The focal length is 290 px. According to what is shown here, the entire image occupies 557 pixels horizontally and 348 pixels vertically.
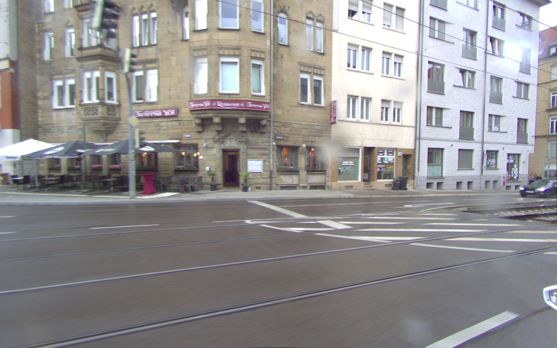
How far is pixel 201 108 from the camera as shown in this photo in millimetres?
16427

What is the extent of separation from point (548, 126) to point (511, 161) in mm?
19723

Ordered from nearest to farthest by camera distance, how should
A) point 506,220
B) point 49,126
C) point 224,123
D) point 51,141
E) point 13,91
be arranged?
1. point 506,220
2. point 224,123
3. point 51,141
4. point 49,126
5. point 13,91

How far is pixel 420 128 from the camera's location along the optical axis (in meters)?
23.9

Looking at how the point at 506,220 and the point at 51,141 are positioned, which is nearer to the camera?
the point at 506,220

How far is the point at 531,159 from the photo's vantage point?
43653mm

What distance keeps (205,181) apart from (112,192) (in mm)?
4996

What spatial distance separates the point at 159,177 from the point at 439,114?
23.3 m

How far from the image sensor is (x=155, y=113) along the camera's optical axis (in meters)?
18.4

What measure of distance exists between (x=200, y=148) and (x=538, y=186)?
25.6 meters

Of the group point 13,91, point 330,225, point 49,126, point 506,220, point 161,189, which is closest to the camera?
point 330,225

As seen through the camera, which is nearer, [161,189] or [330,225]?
[330,225]

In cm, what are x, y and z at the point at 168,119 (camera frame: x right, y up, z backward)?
(-715, 345, -1816)

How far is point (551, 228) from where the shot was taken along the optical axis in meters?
8.00

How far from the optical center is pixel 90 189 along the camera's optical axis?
16796mm

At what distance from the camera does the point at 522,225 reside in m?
8.31

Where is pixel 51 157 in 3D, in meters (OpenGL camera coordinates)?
(-17.58, 1.38, -21.93)

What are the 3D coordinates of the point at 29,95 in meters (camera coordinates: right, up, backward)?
(-21.00, 6.47, -23.87)

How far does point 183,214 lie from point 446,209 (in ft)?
33.0

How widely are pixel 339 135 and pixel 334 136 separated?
484 millimetres

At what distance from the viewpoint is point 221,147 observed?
57.8 feet

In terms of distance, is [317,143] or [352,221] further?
[317,143]

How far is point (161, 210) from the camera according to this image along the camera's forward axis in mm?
9502
